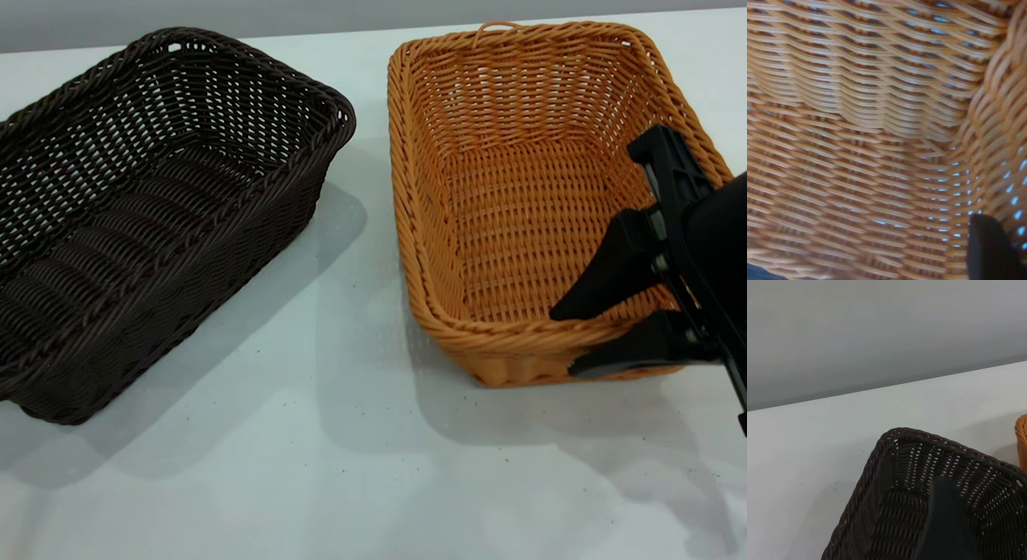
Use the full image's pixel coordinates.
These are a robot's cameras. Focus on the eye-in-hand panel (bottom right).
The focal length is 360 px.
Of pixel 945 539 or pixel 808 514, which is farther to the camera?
pixel 808 514

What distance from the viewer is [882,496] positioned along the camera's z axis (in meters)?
0.48

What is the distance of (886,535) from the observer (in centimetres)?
46.2

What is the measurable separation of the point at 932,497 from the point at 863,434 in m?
0.17

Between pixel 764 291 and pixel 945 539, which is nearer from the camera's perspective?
pixel 945 539

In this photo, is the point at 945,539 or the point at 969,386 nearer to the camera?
the point at 945,539

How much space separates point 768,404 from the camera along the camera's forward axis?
2.240ft

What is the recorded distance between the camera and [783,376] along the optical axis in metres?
0.65

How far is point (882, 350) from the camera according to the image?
2.223 feet

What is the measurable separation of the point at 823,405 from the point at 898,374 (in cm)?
19.4

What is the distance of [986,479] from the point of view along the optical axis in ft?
1.45

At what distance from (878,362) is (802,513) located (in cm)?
33.7

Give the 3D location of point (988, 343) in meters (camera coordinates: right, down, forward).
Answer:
(0.214, -0.163, 0.765)

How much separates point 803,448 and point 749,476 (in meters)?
0.09

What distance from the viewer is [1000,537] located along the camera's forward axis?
42.7cm

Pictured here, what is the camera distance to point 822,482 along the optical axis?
51.8 cm

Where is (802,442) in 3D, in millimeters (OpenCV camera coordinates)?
(-133, 36, 563)
